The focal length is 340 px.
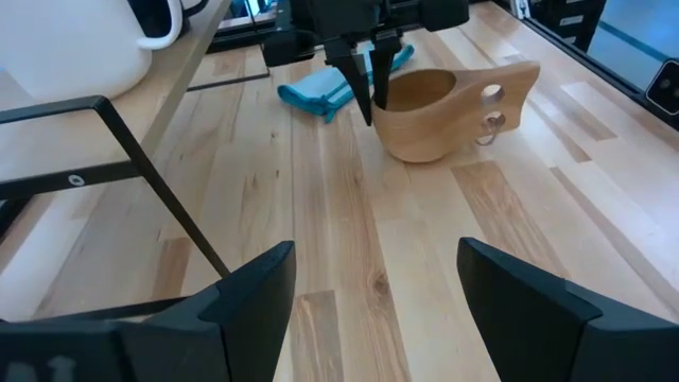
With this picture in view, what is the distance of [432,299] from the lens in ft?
0.851

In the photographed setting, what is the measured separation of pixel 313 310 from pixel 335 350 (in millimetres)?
36

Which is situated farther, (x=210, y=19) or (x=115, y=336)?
(x=210, y=19)

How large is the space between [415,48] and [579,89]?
256 millimetres

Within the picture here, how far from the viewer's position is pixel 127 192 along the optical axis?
0.403m

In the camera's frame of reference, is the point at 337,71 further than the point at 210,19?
Yes

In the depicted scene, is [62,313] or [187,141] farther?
[187,141]

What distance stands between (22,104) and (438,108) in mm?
323

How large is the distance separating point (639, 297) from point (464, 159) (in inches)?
7.25

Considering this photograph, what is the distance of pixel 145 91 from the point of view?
23.6 cm

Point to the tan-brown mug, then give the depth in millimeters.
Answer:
(430, 110), 311 millimeters

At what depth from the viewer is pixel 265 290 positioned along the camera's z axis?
0.078 m

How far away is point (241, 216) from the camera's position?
349 mm

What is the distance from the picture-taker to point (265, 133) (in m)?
0.452

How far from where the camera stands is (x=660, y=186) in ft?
0.997

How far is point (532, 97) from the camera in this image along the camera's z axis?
1.401ft

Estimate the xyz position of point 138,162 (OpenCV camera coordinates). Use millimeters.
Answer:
(-109, -17, 182)

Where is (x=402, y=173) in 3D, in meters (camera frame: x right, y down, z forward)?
(0.063, -0.022, 0.362)
